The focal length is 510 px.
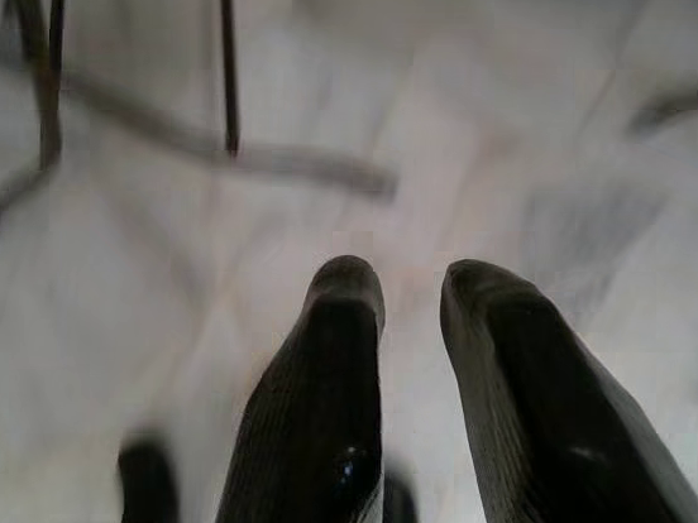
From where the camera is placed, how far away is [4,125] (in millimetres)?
865

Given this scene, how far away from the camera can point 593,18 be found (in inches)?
33.44

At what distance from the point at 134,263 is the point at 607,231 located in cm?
69.9

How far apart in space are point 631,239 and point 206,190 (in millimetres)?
624

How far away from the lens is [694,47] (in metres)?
0.837

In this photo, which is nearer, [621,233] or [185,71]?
[621,233]

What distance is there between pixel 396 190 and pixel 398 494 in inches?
16.22

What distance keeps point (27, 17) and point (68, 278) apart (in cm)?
48.5

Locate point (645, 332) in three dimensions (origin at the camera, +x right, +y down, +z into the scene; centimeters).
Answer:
(38.0, 9.1, 66.5)

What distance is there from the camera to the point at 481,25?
2.779ft

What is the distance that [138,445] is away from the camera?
687mm

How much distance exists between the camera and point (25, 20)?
418mm

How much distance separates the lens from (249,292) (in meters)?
0.725

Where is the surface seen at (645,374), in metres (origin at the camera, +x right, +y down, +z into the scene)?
(0.372, 0.142, 0.653)

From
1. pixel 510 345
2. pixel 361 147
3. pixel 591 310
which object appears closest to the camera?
pixel 510 345

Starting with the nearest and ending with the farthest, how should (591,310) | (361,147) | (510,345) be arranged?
1. (510,345)
2. (591,310)
3. (361,147)

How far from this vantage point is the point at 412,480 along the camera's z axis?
644mm

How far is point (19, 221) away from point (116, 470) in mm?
451

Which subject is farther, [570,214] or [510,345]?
[570,214]

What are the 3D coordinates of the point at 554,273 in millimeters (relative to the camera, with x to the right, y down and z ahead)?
(275, 16, 693)

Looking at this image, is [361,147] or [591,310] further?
[361,147]

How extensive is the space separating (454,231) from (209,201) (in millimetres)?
375

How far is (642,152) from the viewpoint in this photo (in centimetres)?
78.3
